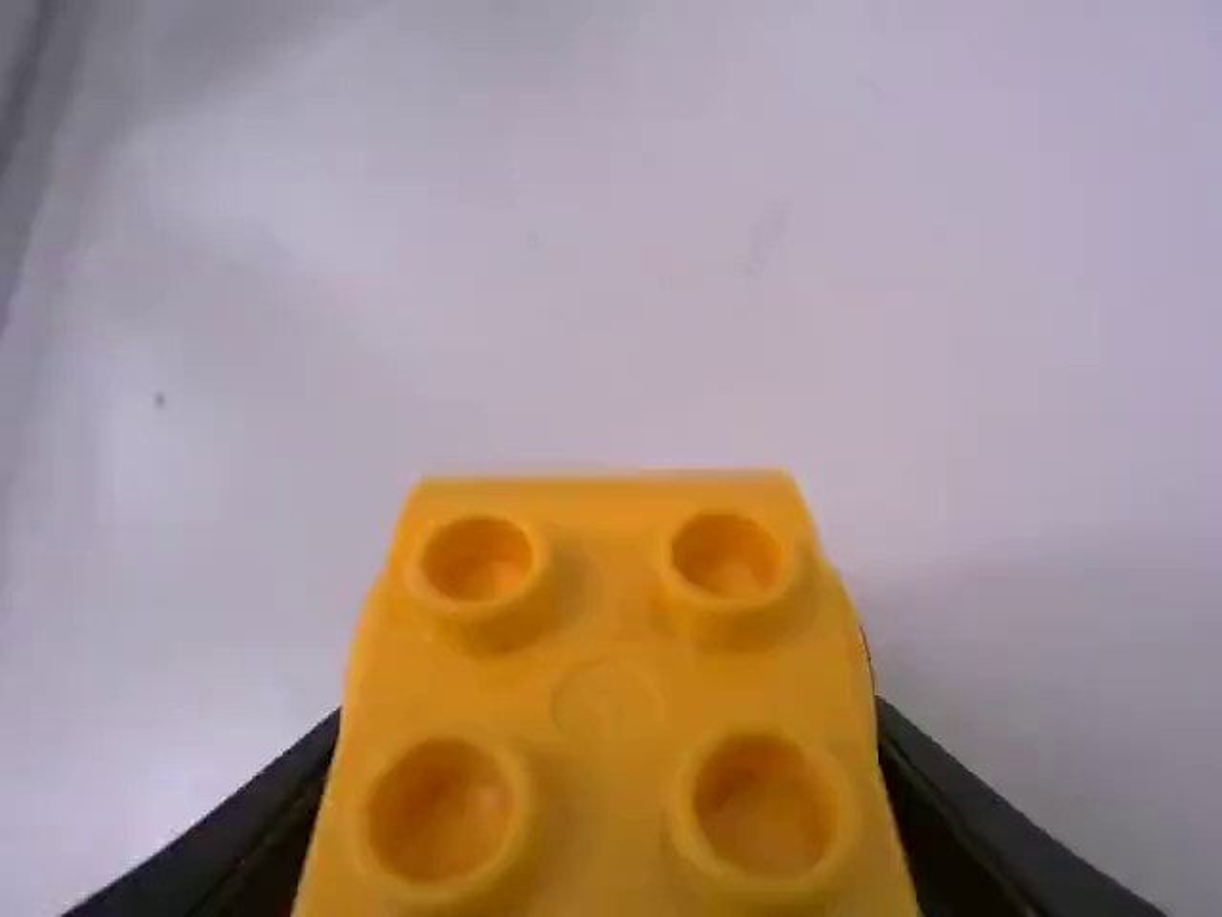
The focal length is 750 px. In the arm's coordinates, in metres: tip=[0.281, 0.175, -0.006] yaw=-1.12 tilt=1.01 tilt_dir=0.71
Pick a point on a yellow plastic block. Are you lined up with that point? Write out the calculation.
Yellow plastic block: at (610, 688)
Where the gripper would land, going straight down: (618, 742)
Error right in the picture ≈ 0.013 m
Error up in the picture ≈ -0.001 m
Picture right, in the arm's axes = (cos(yaw), sin(yaw)) = (cos(-1.12), sin(-1.12)) = (0.436, -0.900)
Picture up, in the arm's axes = (-sin(yaw), cos(yaw)) = (0.900, 0.436)
Move = error right × picture right + error up × picture up = 0.013 × (0.436, -0.900) + (-0.001) × (0.900, 0.436) = (0.005, -0.012) m
New position = tip + move = (0.281, 0.175) + (0.005, -0.012) = (0.286, 0.163) m
Distance to move = √(0.005² + (-0.012)²) = 0.013 m
Lined up (within 0.02 m)? 0.013 < 0.02, so yes
